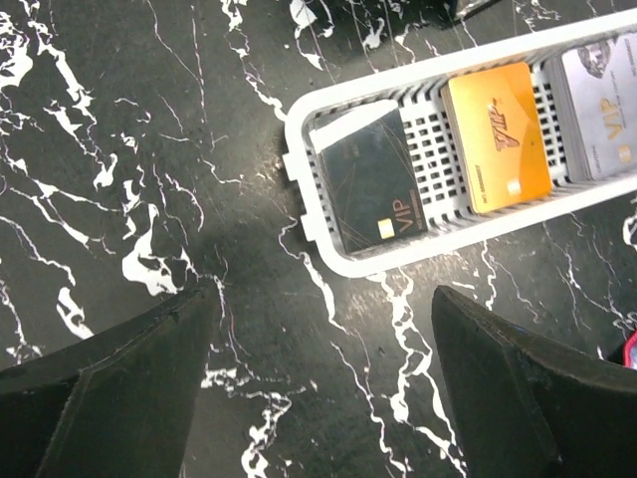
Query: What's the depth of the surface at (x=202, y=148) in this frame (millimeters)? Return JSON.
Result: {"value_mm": 272}
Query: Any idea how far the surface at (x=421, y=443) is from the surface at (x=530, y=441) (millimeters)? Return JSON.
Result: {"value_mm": 255}
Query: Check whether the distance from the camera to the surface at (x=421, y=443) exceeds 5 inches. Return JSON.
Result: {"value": true}
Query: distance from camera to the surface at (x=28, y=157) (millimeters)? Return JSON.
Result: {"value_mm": 260}
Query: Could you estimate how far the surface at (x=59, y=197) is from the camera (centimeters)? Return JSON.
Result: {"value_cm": 26.3}
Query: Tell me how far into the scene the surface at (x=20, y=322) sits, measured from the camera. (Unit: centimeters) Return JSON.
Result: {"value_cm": 26.5}
